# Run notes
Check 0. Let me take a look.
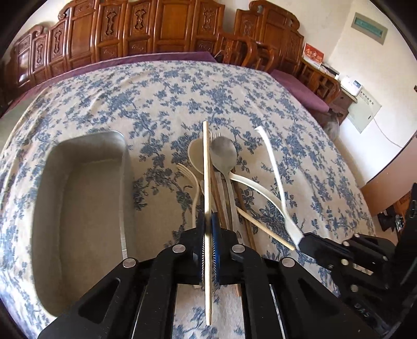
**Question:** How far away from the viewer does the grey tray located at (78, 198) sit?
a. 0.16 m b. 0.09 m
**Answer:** a

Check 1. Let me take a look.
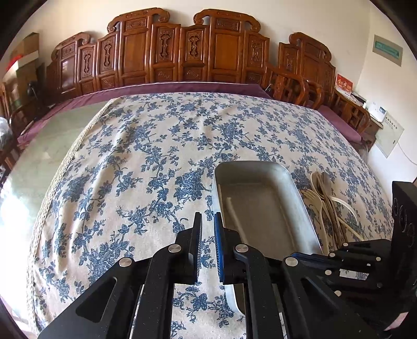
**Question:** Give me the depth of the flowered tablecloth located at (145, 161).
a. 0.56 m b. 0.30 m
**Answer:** b

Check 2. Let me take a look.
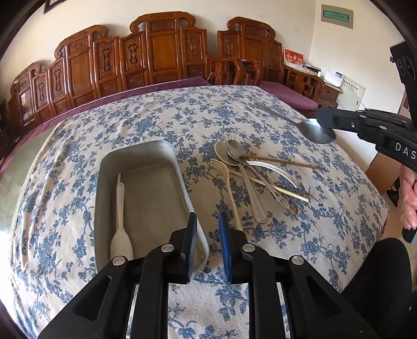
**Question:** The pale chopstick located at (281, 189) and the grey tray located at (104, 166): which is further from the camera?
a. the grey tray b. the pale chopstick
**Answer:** b

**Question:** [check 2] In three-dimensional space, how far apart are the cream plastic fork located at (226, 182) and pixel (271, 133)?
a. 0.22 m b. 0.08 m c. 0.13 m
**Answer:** a

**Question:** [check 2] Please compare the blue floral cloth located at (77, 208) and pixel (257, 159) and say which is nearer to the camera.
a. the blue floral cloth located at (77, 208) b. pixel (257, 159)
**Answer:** a

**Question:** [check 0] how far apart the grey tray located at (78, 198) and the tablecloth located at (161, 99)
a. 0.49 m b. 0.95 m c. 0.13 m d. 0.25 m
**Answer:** d

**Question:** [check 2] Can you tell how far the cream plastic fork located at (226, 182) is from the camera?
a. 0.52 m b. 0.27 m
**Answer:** b

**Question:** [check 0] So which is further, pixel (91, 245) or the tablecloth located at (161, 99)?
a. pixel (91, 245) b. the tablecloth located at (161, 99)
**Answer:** b

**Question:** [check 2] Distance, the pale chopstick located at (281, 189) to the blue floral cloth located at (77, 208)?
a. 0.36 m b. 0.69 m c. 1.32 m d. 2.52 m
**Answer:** a

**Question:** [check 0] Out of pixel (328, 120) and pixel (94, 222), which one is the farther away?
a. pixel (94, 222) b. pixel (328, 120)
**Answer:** b

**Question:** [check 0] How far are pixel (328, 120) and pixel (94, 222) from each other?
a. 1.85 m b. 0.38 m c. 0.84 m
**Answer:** a

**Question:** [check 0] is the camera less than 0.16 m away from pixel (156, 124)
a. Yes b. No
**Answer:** b

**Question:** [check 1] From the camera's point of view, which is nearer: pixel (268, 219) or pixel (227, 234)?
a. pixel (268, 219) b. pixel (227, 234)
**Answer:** b

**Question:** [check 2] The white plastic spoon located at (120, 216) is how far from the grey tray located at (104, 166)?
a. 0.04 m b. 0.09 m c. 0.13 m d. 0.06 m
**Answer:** b

